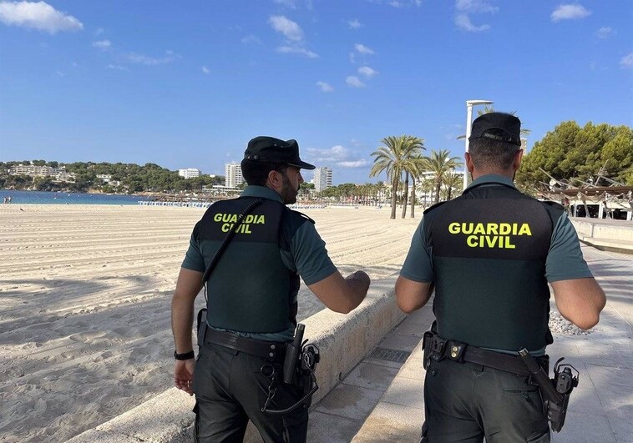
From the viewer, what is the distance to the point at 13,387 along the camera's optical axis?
3826 mm

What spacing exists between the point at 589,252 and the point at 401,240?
7.54 metres

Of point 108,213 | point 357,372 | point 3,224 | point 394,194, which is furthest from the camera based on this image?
point 394,194

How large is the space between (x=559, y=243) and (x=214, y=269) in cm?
145

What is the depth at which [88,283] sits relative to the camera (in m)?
8.23

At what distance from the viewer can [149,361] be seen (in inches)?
179

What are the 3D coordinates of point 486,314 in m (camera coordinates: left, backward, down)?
(-0.69, -1.73, 0.37)

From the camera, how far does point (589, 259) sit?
13219mm

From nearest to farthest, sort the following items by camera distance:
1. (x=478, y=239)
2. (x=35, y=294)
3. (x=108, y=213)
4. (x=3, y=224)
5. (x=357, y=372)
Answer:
(x=478, y=239)
(x=357, y=372)
(x=35, y=294)
(x=3, y=224)
(x=108, y=213)

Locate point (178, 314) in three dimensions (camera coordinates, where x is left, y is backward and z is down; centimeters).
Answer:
(68, -210, 46)

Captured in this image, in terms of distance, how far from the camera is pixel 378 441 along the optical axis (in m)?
2.90

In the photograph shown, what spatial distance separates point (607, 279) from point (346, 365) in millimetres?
8498

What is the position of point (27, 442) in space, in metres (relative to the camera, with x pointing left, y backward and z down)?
(2.06, -3.04, 1.58)

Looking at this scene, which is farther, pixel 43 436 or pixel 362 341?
pixel 362 341

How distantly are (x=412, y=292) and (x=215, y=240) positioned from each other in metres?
0.92

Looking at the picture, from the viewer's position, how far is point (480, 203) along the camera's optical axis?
1733 mm

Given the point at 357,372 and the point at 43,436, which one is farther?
the point at 357,372

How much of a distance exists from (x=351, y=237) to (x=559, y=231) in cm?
1904

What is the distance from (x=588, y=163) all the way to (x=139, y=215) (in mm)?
46849

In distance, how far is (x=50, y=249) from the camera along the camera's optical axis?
41.3 ft

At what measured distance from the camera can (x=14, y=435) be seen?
312 cm

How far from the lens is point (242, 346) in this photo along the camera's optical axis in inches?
73.4

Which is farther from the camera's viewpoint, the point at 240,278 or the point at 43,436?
the point at 43,436
